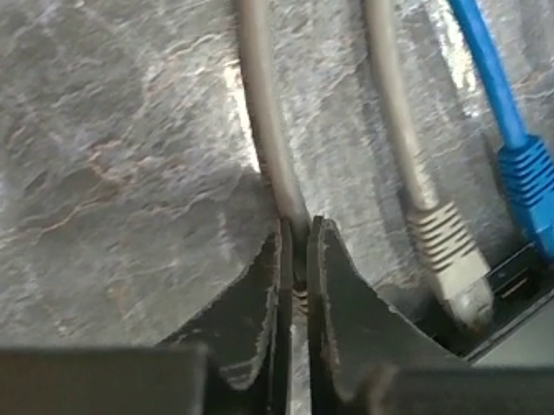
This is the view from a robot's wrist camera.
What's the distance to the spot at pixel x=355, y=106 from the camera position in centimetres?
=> 15.1
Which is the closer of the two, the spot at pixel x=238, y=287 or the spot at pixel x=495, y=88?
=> spot at pixel x=238, y=287
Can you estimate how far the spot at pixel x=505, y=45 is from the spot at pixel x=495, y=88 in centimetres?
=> 1.7
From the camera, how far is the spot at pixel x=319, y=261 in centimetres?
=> 12.0
